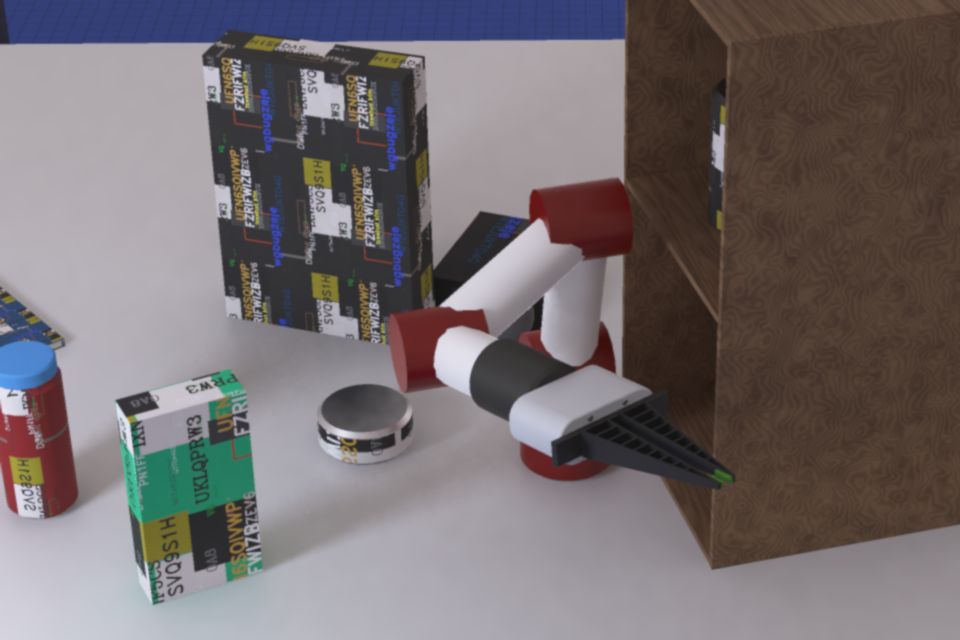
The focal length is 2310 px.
Do you know how wide the box seen at (x=320, y=183) is, in feet? Just the number.
0.7
will need to grip the can seen at (x=365, y=424), how wide is it
Use feet. Just the number.
0.3
Measure longest side of the box seen at (x=320, y=183). Use feet. Just the number.
0.9
